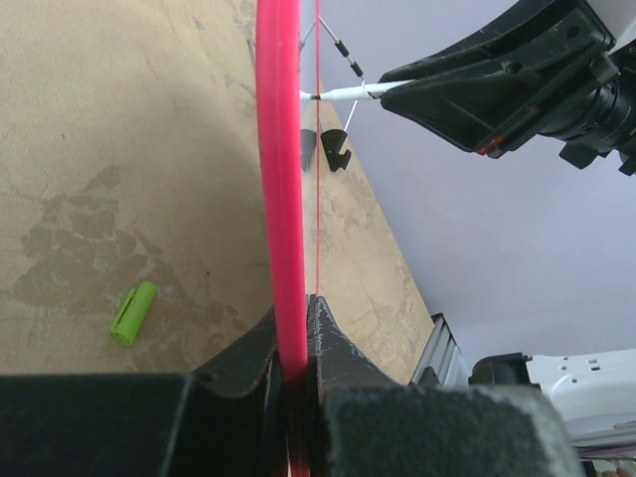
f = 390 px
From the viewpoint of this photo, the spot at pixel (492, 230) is 70.9cm away.
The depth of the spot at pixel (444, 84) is 24.3cm.
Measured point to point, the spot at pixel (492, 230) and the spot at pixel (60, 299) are 67.6cm apart.
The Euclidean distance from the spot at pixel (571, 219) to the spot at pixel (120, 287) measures 68.9cm.
